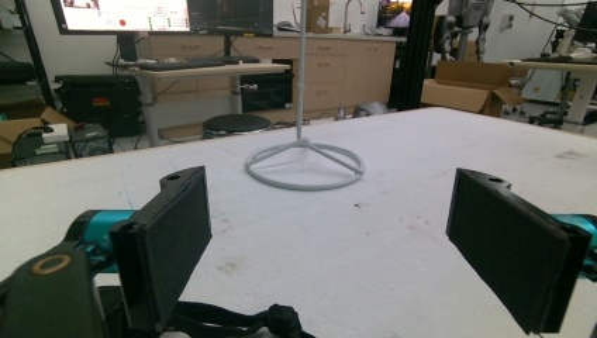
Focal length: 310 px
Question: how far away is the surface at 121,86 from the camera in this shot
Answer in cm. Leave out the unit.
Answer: 237.5

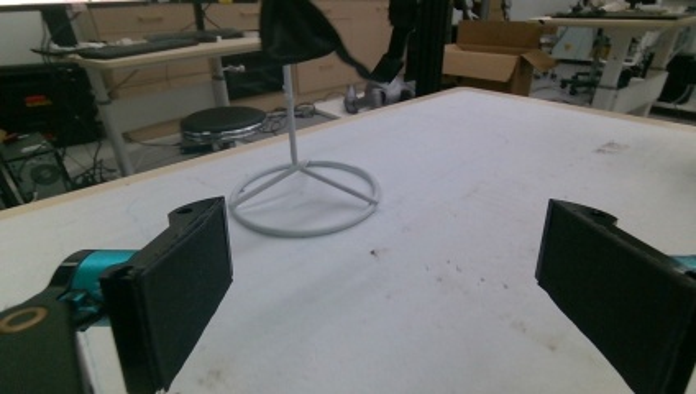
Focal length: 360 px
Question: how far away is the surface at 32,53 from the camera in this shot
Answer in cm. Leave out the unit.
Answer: 221.9

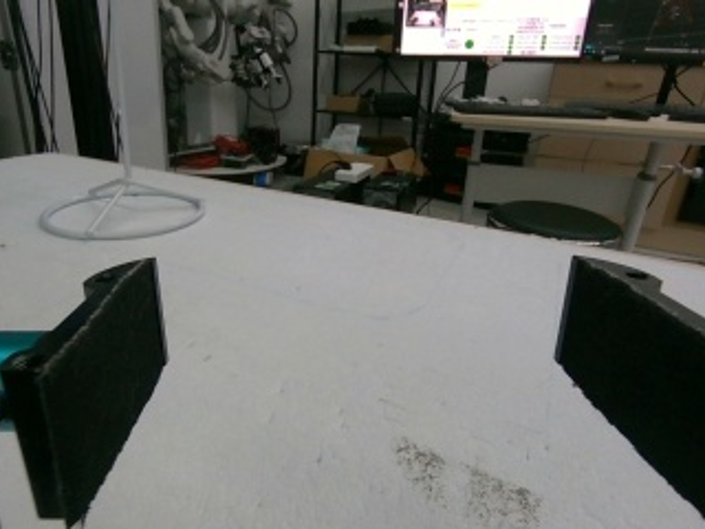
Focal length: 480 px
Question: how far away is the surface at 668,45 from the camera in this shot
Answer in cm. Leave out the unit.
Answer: 153.5

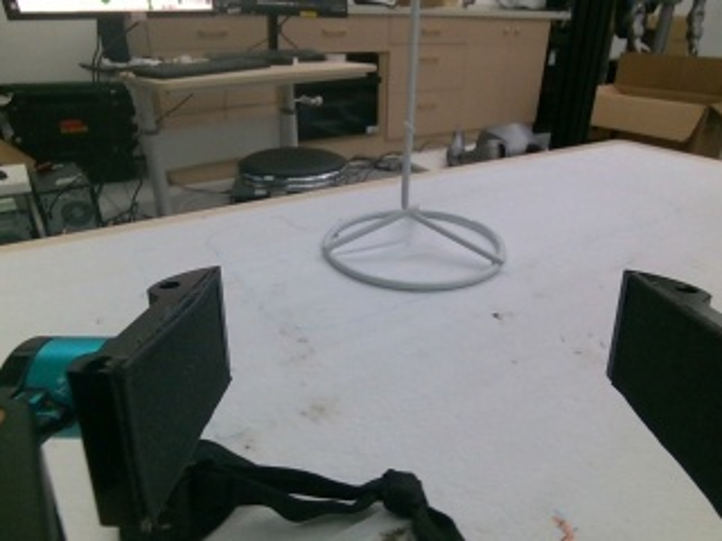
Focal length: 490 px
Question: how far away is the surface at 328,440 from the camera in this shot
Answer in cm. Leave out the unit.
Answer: 20.7

